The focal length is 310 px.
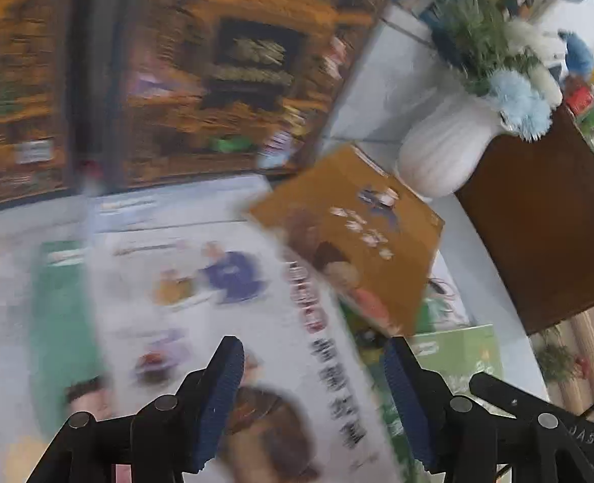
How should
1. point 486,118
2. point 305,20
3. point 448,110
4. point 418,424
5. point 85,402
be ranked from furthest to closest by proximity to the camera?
1. point 448,110
2. point 486,118
3. point 305,20
4. point 85,402
5. point 418,424

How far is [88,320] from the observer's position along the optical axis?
164mm

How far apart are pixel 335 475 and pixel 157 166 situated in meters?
0.251

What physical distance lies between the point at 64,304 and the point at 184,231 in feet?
0.339

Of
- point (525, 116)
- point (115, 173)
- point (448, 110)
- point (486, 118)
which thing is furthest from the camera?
point (448, 110)

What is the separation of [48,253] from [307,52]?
0.785 ft

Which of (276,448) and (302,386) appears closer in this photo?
(276,448)

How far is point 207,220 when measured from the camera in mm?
231

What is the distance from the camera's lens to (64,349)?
147 millimetres

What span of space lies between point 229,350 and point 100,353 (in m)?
0.120

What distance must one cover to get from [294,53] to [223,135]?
8.4cm

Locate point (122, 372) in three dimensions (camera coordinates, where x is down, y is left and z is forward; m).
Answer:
(0.075, 0.104, 0.152)

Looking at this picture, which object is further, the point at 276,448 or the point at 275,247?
the point at 275,247

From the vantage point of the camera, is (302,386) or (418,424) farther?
(302,386)

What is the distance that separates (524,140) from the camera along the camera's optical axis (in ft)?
1.114

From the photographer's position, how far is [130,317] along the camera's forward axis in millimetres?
170

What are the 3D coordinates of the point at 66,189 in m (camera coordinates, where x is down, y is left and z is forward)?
(-0.045, 0.184, 0.197)

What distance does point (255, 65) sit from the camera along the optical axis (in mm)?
193

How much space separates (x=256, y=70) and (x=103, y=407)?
24.3 cm

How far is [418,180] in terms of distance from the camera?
0.370 meters

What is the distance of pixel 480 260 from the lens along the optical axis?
1.309ft

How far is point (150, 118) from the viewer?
7.39 inches

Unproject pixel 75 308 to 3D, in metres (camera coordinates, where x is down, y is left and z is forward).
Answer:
(0.041, 0.147, 0.164)
